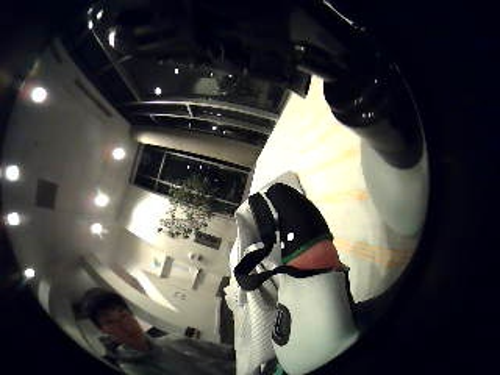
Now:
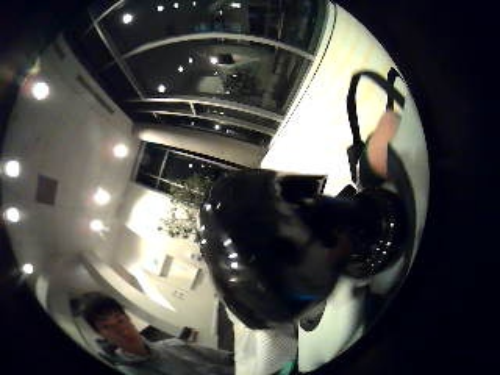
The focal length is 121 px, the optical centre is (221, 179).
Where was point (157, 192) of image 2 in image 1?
[155, 194]
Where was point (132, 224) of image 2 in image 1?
[132, 226]
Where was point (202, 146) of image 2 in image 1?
[199, 147]
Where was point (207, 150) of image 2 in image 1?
[204, 151]
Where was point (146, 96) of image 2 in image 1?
[142, 98]
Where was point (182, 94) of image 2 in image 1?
[178, 96]
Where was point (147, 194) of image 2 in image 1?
[146, 196]
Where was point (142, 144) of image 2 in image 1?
[140, 146]
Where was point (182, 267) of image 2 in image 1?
[182, 268]
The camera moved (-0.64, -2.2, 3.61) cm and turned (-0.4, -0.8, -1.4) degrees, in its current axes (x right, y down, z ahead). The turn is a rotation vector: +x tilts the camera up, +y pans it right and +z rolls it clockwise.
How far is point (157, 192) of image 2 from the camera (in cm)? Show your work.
In image 1: (155, 194)
Lens distortion: too large to triangulate
Depth ≈ 327.9 cm
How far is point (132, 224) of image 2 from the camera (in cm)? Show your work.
In image 1: (132, 226)
Lens distortion: too large to triangulate
Depth ≈ 296.5 cm
